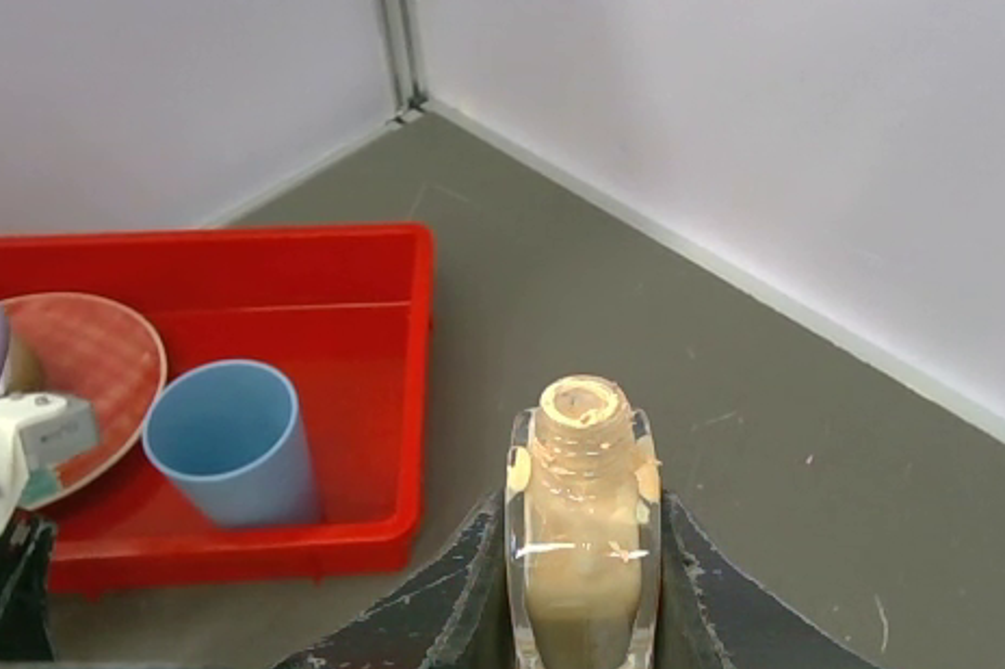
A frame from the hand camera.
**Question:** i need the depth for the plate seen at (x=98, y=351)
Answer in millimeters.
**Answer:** Approximately 669 millimeters

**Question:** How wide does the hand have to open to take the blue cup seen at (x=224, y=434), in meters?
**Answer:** Approximately 0.084 meters

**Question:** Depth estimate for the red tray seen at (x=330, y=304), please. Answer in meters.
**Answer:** Approximately 0.731 meters

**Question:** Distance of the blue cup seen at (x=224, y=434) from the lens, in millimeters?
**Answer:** Approximately 542 millimeters

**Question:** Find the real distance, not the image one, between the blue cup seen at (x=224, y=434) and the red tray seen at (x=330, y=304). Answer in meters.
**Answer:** Approximately 0.215 meters

